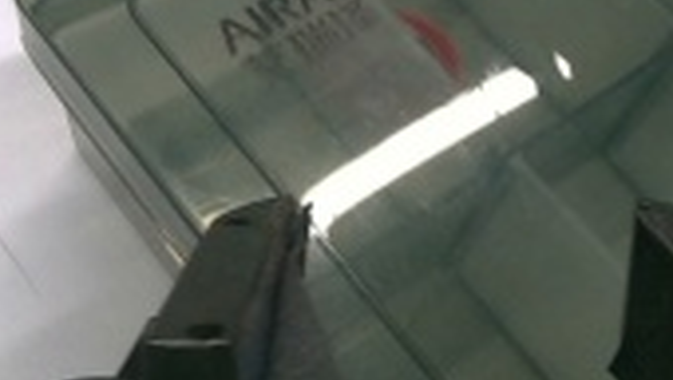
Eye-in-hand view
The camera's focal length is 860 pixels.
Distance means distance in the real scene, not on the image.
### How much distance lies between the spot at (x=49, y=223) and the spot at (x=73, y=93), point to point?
4.0 cm

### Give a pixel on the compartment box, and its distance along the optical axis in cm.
(x=647, y=93), 17.3 cm

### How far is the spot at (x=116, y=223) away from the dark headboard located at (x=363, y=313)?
dark headboard not visible

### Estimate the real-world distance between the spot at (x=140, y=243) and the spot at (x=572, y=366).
8.7 cm

